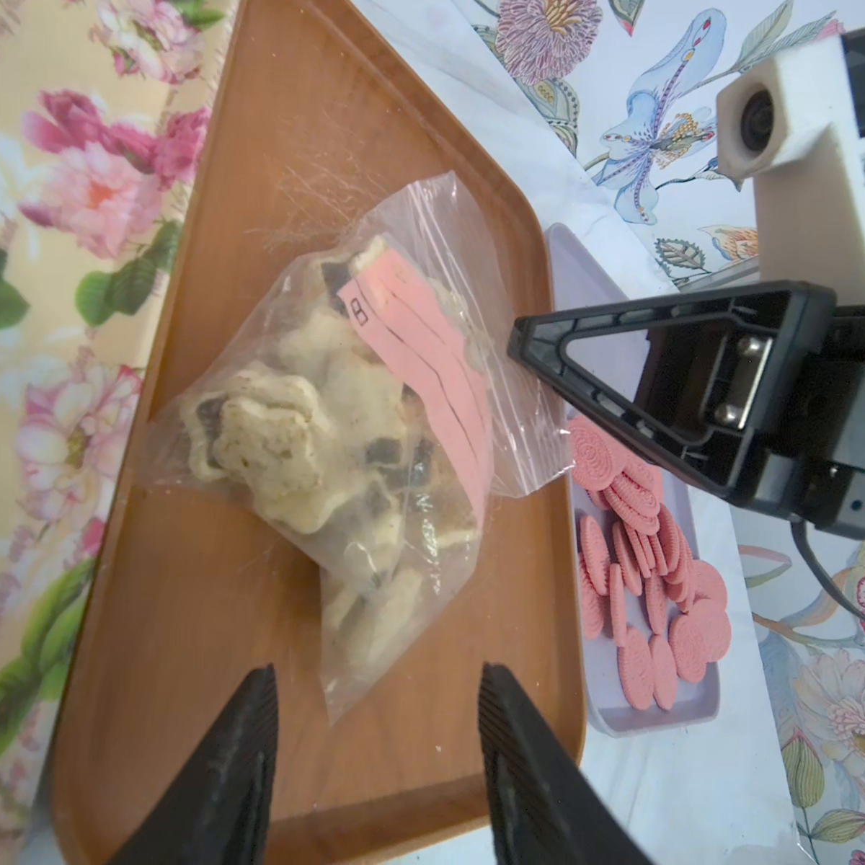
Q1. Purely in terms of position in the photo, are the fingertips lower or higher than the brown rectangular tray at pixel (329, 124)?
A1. The fingertips are lower in the photo.

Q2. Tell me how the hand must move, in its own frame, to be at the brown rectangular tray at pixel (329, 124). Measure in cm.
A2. Move 2 cm left, 10 cm up and 18 cm forward.

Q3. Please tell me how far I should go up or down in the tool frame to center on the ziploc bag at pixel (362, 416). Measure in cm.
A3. Go 3 cm up.

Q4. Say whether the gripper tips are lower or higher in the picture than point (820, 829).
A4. In the picture, the gripper tips appear higher than point (820, 829).

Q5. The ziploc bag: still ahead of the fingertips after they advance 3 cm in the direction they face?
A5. yes

